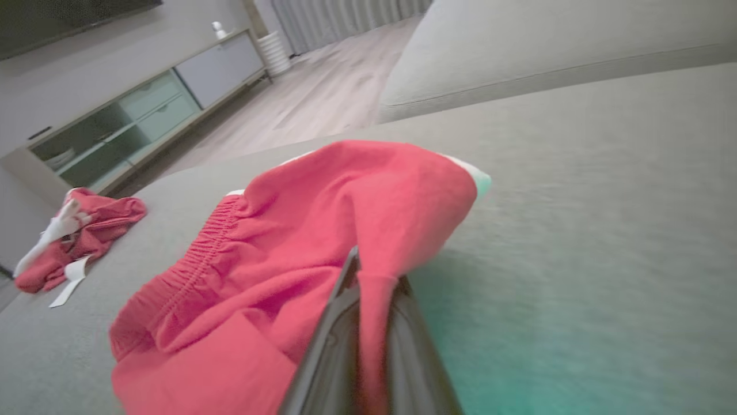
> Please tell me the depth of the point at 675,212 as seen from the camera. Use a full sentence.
The distance from the camera to the point at 675,212 is 12.3 centimeters.
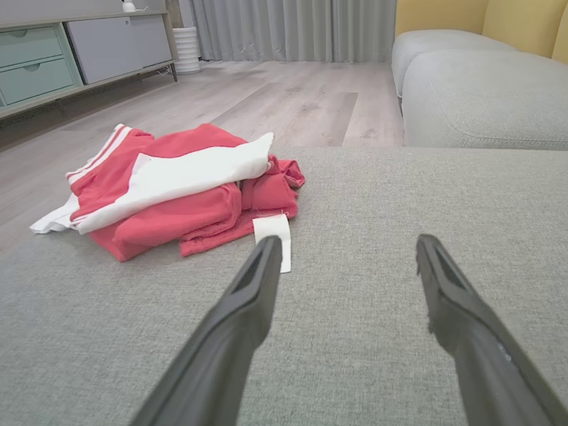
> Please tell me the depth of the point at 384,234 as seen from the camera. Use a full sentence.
The distance from the camera to the point at 384,234 is 24.6 centimeters.
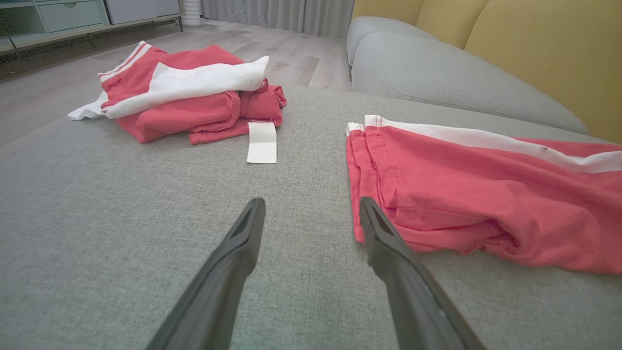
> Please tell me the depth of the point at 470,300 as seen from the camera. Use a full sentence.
The distance from the camera to the point at 470,300 is 13.7 centimeters.
